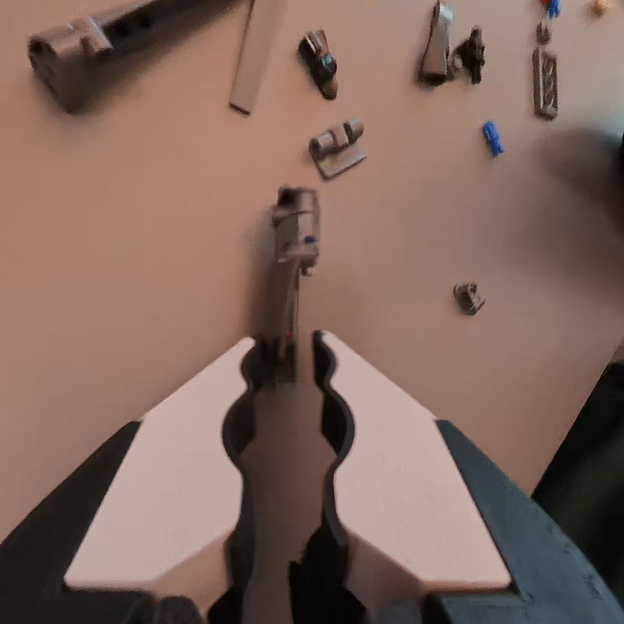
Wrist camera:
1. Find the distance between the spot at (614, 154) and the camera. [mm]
288 mm.
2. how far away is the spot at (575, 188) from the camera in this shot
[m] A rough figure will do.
0.26 m.
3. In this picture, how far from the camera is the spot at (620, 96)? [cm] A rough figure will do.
30 cm.
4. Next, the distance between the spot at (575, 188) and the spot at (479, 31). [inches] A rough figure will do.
4 in.
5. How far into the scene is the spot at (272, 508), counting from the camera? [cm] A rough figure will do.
15 cm.
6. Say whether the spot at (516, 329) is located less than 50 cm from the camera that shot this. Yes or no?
Yes.
